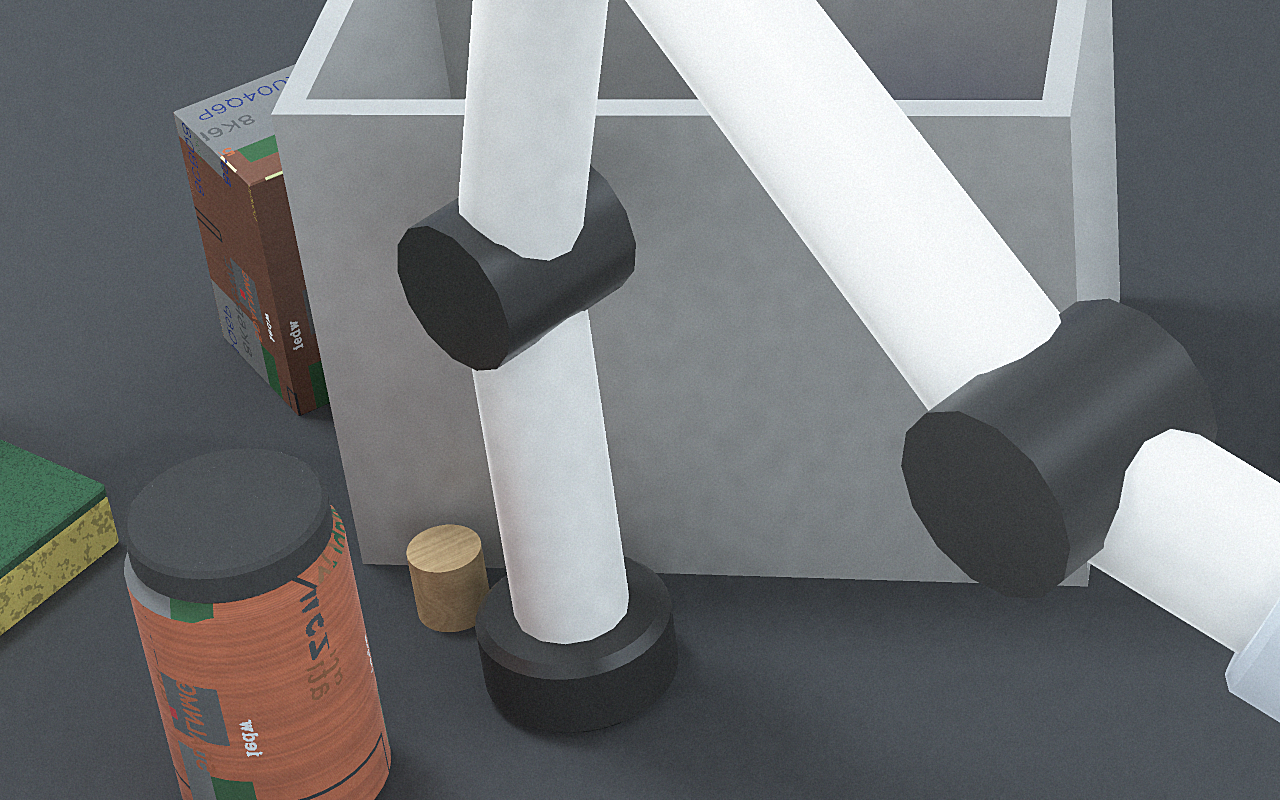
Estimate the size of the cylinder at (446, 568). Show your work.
Actual span ≈ 4.3 cm
Edge pixels: (439, 526), (458, 630)
Span in the image = √((458 - 439)² + (630 - 526)²) = 106 px
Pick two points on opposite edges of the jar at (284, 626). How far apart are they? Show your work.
Actual span ≈ 8.0 cm
Edge pixels: (146, 656), (361, 611)
Span in the image = √((361 - 146)² + (656 - 611)²) = 220 px
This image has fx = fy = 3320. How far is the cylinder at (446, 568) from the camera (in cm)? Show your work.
Depth = focal length × actual span / span in the image = 3320 × 4.3 / 106 = 134.7 cm
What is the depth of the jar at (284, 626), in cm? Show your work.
Depth = focal length × actual span / span in the image = 3320 × 8.0 / 220 = 120.7 cm
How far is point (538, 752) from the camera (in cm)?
127.7
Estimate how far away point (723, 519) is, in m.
1.333
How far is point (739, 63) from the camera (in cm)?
95.7
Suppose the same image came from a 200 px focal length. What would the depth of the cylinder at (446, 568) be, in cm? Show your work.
Depth = focal length × actual span / span in the image = 200 × 4.3 / 106 = 8.1 cm
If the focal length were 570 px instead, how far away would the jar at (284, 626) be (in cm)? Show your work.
Depth = focal length × actual span / span in the image = 570 × 8.0 / 220 = 20.7 cm
